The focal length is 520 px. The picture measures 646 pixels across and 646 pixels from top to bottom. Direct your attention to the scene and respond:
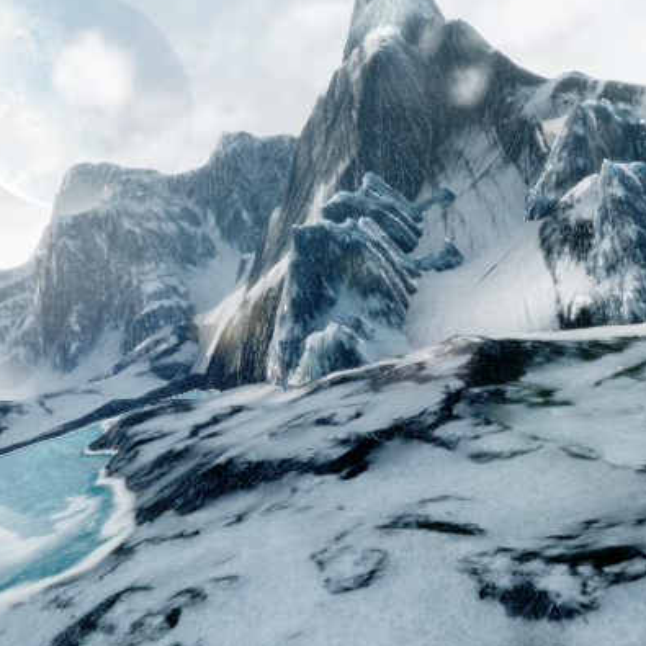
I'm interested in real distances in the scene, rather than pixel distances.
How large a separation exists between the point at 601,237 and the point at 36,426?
110 feet

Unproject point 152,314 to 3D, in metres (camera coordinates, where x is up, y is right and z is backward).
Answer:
(0.80, -17.56, -53.62)

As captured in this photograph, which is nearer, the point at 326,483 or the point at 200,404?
the point at 326,483

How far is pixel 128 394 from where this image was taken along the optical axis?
38.9 meters

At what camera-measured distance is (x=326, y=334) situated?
22642mm

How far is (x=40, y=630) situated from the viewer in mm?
6771

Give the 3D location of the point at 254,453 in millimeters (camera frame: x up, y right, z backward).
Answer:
(-2814, -1484, -11113)

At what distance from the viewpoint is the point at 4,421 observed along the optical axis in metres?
33.5

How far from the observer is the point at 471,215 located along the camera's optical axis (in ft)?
109

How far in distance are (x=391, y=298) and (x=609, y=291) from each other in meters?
9.33

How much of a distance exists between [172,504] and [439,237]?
1034 inches

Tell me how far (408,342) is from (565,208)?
384 inches

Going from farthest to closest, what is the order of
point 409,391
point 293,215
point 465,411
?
point 293,215, point 409,391, point 465,411

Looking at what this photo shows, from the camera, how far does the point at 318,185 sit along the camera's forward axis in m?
42.7

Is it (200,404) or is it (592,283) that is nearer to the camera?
(592,283)

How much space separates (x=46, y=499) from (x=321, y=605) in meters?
14.0

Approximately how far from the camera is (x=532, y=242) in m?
25.1

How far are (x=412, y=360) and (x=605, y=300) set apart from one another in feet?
26.2

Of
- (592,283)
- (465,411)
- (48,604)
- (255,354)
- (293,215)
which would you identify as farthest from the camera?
(293,215)

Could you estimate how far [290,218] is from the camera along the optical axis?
44.0 meters

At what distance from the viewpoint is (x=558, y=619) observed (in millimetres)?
4079

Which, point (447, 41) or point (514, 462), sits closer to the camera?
point (514, 462)

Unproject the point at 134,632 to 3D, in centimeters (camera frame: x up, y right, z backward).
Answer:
(-340, -207, -560)
